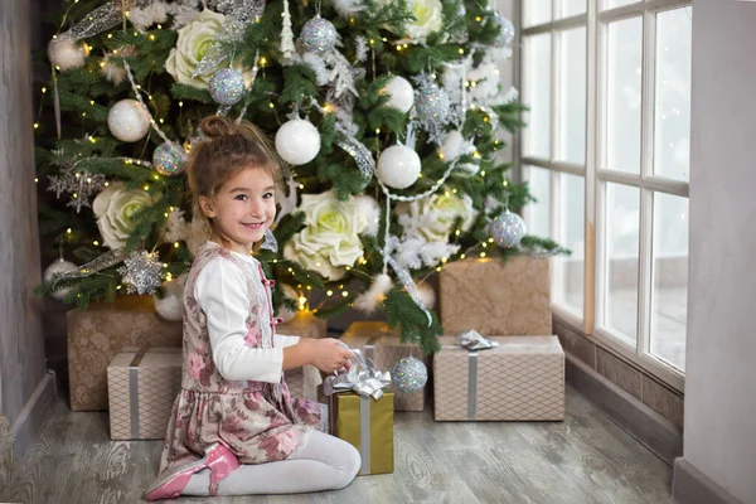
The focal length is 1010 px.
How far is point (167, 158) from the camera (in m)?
3.13
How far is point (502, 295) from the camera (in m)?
3.45
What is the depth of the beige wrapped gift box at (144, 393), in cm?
309.8
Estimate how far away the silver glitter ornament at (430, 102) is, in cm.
326.2
